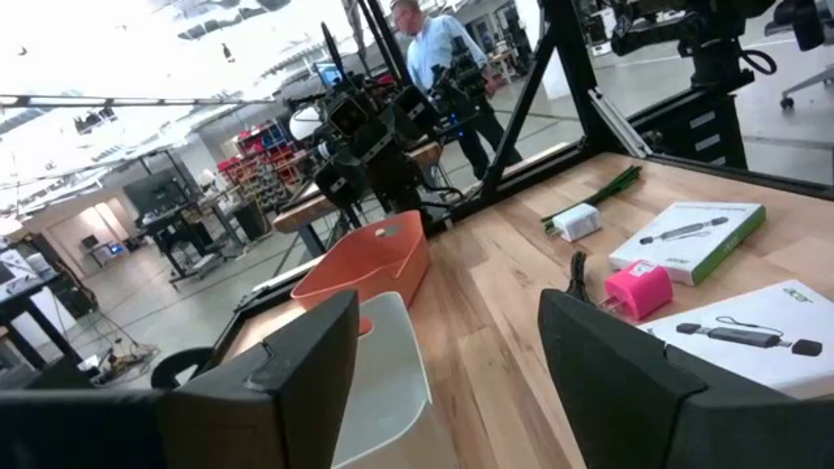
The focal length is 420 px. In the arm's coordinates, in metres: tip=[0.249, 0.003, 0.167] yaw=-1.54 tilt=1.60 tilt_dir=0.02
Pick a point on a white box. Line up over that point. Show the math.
White box: at (786, 306)
Spot straight below the gripper: below the picture
Gap right in the picture ~ 0.180 m
Gap up in the picture ~ 0.155 m
Picture right, in the arm's axes = (cos(yaw), sin(yaw)) = (cos(-1.54), sin(-1.54)) = (0.031, -1.000)
Picture up, in the arm's axes = (-sin(yaw), cos(yaw)) = (1.000, 0.031)
Move = gap right * picture right + gap up * picture up = 0.180 * (0.031, -1.000) + 0.155 * (1.000, 0.031) = (0.161, -0.175) m
New position = tip + move = (0.249, 0.003) + (0.161, -0.175) = (0.410, -0.172) m
Length of the move = sqrt(0.161**2 + (-0.175)**2) = 0.238 m
Lined up already (within 0.02 m)? 0.238 >= 0.02, so no
